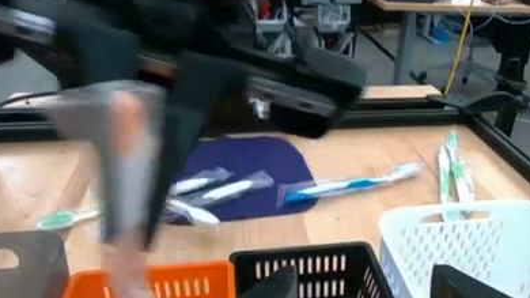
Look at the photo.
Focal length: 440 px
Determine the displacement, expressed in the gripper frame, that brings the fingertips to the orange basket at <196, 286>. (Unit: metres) left 0.103 m / down 0.114 m / forward 0.188 m
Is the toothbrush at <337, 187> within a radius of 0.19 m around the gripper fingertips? no
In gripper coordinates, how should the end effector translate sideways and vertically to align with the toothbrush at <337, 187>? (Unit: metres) right 0.009 m / down 0.102 m
